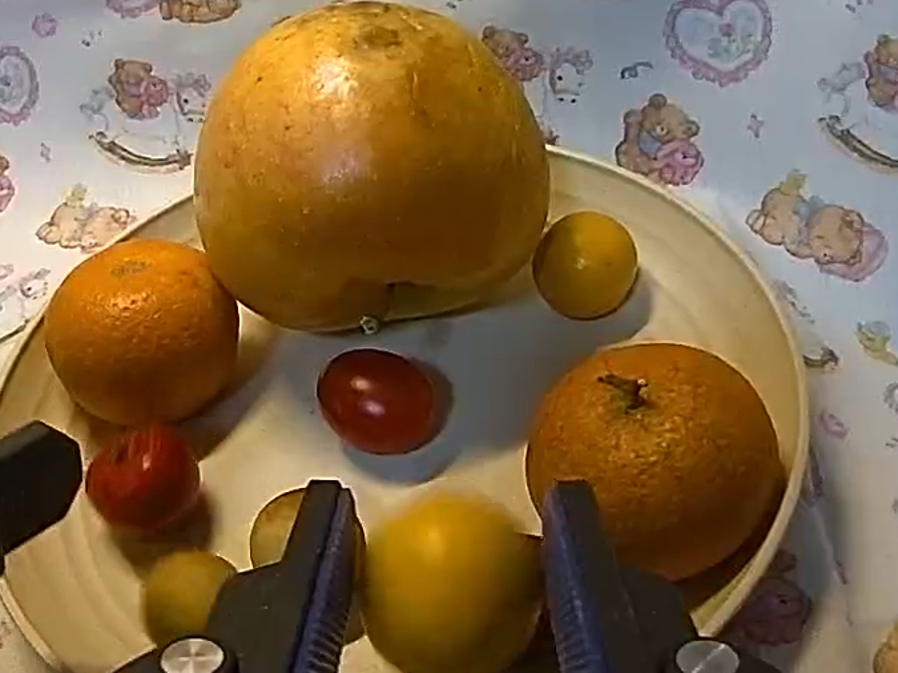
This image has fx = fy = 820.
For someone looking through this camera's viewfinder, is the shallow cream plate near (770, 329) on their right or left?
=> Right
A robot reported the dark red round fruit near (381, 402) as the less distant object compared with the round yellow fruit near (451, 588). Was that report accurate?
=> No
